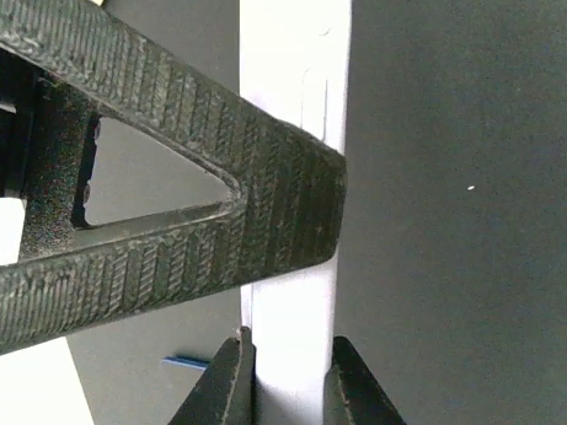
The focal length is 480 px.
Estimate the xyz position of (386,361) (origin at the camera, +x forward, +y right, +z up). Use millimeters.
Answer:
(279, 59, -85)

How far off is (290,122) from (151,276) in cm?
3.2

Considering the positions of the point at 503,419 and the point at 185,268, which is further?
the point at 503,419

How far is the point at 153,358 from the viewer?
49.6 centimetres

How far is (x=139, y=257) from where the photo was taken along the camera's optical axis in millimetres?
60

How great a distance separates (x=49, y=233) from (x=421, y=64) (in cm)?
16.7

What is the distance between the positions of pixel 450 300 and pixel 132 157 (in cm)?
28.8

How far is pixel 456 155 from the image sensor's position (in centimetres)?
21.5

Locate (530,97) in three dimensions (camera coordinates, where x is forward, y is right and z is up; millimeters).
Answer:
(188, 98, 46)

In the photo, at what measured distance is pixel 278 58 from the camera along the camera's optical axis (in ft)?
0.246

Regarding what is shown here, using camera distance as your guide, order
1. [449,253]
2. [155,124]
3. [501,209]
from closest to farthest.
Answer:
[155,124] → [501,209] → [449,253]

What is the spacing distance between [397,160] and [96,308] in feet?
0.649

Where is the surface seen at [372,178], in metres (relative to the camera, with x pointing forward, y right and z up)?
(0.250, 0.046, 0.018)

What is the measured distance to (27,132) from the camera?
0.129 m

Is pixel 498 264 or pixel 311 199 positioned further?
pixel 498 264

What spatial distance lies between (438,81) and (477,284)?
0.314ft

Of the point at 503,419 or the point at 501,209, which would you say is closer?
the point at 501,209

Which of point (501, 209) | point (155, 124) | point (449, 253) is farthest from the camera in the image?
point (449, 253)

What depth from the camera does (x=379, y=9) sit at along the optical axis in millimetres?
220

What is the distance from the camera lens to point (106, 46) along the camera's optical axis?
0.183ft

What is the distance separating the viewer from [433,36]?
8.12 inches

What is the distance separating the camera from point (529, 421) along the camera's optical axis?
22.9 cm

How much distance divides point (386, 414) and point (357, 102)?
0.198 m
